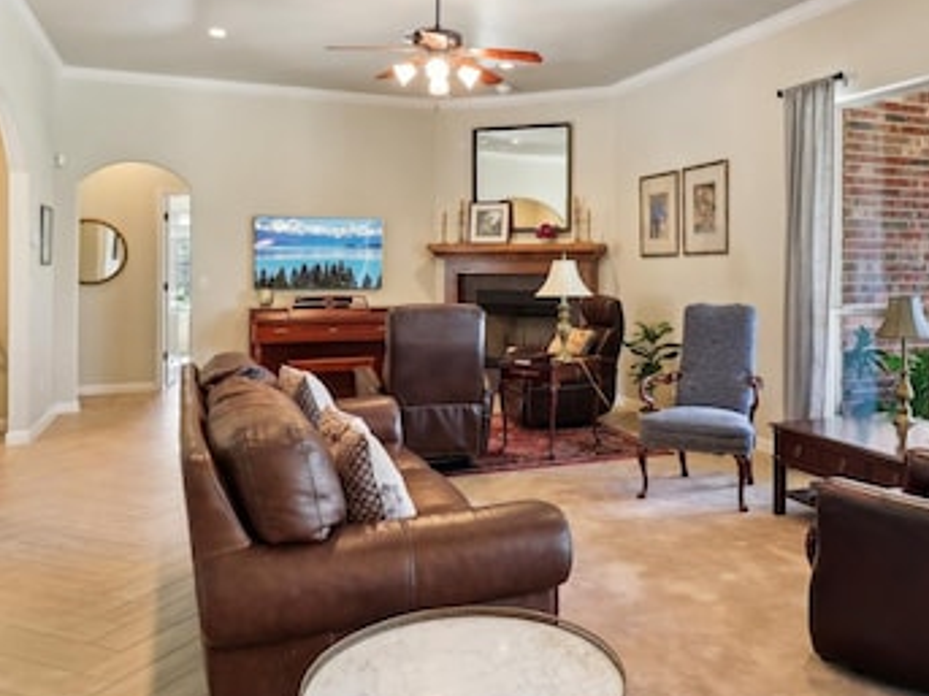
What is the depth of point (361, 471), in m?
2.18
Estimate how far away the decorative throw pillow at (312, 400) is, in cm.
312.5
